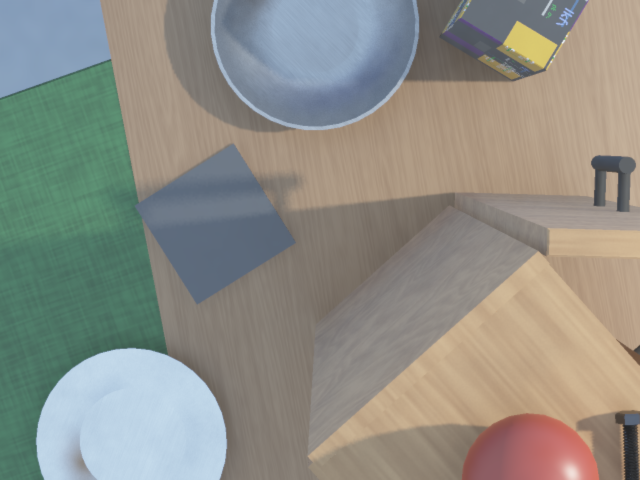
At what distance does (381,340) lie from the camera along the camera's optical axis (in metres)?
1.010

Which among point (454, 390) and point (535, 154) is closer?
point (454, 390)

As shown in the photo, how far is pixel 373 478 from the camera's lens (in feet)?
2.765

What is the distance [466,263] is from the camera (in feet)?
3.322

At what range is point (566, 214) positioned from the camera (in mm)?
1018

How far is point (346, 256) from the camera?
56.97 inches

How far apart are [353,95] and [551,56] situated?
0.247m

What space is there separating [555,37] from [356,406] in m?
0.449

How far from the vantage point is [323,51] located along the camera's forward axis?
1433mm

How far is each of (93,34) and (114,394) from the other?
0.987 meters

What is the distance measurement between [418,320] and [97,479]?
1.891ft

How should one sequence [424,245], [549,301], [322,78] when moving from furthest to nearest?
1. [322,78]
2. [424,245]
3. [549,301]

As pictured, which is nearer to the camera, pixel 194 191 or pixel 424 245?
pixel 424 245

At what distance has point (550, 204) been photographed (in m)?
1.193

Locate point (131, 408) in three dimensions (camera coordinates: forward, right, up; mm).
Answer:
(1451, -161, -144)

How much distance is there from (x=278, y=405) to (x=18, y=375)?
0.735 feet

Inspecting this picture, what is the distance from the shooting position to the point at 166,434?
1452 mm

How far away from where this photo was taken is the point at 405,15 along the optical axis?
4.608ft

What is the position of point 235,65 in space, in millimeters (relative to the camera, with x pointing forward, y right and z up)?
(1410, -70, 145)

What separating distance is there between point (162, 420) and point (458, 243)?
0.416 meters

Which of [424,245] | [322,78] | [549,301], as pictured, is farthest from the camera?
[322,78]

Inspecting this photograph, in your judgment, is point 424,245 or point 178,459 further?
point 178,459

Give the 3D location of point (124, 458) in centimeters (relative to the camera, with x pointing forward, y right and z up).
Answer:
(145.4, -16.7, -18.7)
